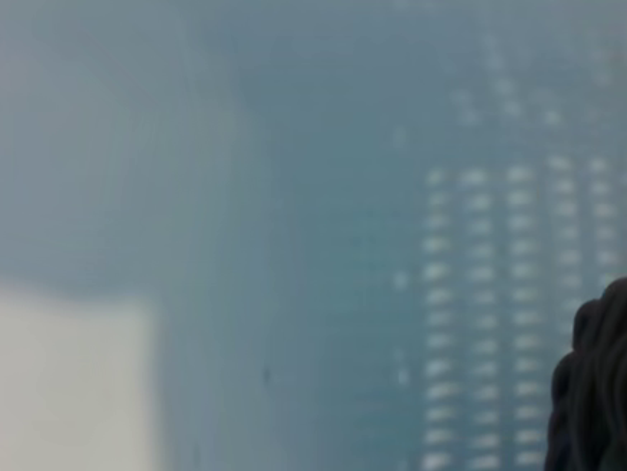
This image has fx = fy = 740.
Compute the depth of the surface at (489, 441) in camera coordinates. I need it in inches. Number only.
6.7
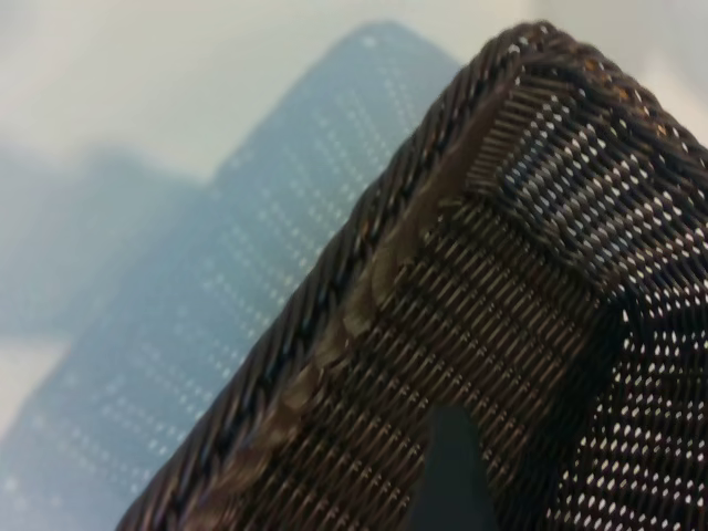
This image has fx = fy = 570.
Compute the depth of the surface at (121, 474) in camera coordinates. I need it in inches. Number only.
8.9
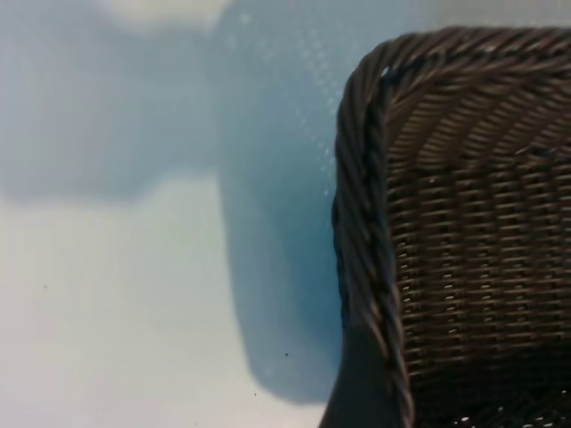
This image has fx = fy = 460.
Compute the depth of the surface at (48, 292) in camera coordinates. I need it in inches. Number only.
7.3
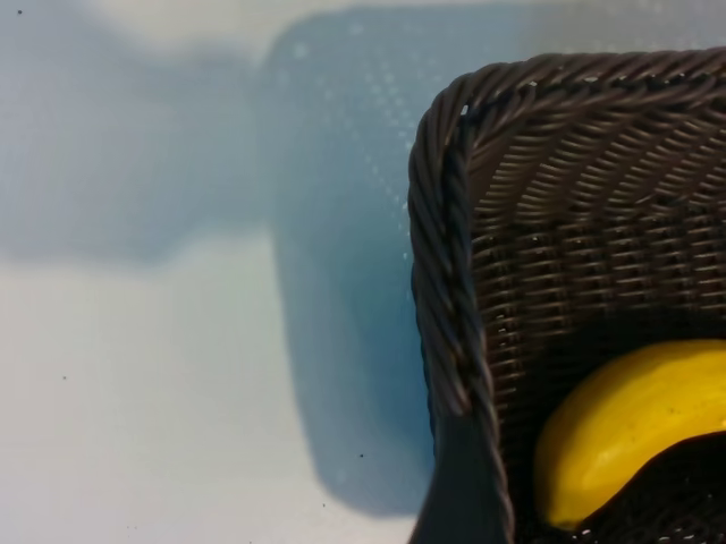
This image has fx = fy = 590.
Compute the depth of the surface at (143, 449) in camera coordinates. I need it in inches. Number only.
7.8
